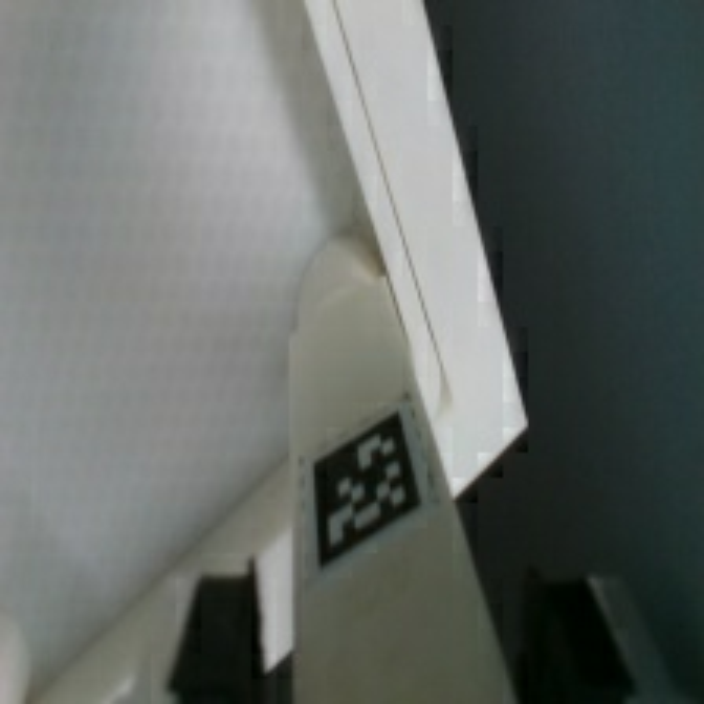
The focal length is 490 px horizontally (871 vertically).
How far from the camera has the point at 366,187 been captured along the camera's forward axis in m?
0.144

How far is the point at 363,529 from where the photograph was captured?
0.313 ft

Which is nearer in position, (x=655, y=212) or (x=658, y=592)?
(x=655, y=212)

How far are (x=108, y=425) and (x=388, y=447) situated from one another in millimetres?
123

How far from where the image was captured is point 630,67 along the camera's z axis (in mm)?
176

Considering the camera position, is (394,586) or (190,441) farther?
(190,441)

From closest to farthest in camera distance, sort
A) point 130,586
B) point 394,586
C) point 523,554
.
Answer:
point 394,586 < point 130,586 < point 523,554

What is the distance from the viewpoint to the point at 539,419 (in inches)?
8.20

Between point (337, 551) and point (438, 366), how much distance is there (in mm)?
77

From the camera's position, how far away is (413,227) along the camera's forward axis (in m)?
0.150

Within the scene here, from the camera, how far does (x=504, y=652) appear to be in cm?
23.9

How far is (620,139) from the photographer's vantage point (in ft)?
0.597

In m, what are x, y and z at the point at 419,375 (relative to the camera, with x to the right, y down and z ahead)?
(0.020, 0.005, 0.162)

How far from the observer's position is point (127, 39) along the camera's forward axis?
0.150 m

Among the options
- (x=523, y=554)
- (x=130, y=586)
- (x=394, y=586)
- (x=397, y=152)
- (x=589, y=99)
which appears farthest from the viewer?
(x=523, y=554)

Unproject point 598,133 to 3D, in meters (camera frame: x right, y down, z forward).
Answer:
(0.087, -0.043, 0.180)

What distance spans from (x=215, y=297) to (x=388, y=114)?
7.3cm

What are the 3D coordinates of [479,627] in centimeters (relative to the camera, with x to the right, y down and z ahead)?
(1.9, 2.4, 7.7)

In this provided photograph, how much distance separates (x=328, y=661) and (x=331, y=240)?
10.3 cm

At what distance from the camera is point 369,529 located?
95 millimetres

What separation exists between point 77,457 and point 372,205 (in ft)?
0.402

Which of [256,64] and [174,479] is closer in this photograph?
[256,64]

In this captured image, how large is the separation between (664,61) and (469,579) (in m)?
0.153
